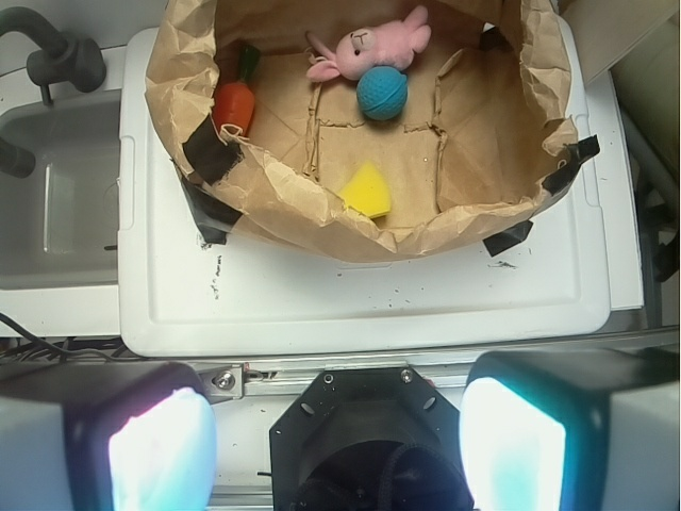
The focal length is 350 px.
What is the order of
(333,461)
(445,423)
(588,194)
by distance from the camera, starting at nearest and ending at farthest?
(333,461)
(445,423)
(588,194)

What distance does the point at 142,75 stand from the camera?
1.008 feet

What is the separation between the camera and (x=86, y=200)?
32.3cm

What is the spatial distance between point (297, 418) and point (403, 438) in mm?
84

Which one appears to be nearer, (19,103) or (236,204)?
(236,204)

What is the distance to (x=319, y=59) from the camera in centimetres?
28.8

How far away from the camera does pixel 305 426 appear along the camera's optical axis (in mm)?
247

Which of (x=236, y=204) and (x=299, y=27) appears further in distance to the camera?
(x=299, y=27)

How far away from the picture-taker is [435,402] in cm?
24.9

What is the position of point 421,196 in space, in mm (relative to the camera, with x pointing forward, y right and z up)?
(295, 83, 54)

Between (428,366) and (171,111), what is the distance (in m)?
0.258

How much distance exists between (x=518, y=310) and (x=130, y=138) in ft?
1.203

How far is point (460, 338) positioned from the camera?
28.5 cm

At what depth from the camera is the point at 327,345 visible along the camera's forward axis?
0.287m

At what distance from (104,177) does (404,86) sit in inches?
11.11

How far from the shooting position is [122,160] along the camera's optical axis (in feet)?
0.991

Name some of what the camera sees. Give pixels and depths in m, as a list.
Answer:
- wedge-shaped yellow foam green sponge (367, 192): 0.270 m

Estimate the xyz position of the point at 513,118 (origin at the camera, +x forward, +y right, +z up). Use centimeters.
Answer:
(28.3, 15.8, 11.8)
